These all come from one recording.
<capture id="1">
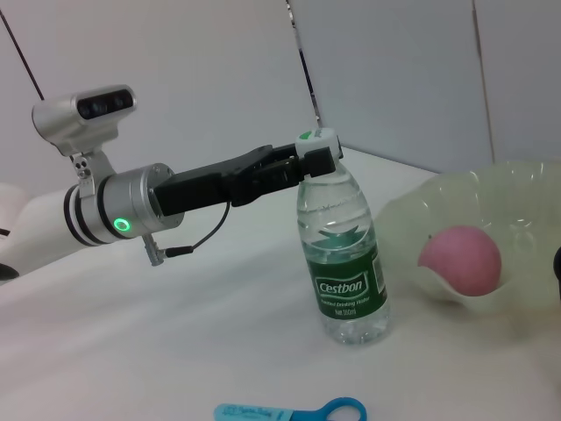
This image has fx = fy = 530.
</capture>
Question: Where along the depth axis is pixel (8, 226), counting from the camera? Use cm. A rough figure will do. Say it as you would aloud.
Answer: forty-five centimetres

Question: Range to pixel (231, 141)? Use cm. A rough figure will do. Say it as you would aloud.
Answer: eighty-eight centimetres

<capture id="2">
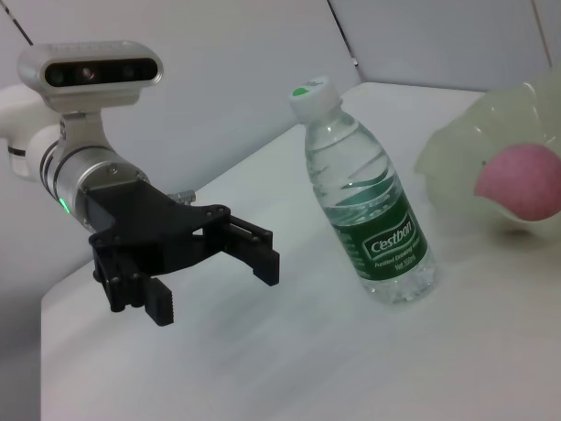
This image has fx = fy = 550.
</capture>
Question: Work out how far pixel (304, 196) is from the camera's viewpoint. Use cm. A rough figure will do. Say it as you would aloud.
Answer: sixty-six centimetres

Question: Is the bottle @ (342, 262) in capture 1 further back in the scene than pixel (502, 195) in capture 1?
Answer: no

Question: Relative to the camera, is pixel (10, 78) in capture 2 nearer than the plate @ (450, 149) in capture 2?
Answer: no

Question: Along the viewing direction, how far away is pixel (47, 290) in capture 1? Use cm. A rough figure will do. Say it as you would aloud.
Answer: seventy-one centimetres

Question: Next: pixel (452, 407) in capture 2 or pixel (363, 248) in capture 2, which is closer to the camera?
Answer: pixel (452, 407) in capture 2

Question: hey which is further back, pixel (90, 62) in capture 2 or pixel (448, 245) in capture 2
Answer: pixel (448, 245) in capture 2

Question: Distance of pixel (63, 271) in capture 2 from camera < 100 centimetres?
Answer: yes

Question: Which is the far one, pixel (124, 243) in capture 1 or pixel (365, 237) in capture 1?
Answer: pixel (124, 243) in capture 1

